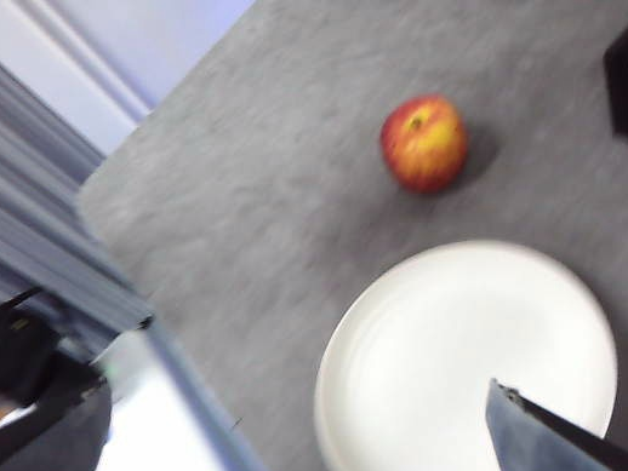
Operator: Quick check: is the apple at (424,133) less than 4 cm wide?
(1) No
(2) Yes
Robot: (1)
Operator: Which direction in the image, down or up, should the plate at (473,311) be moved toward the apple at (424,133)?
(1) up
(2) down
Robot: (1)
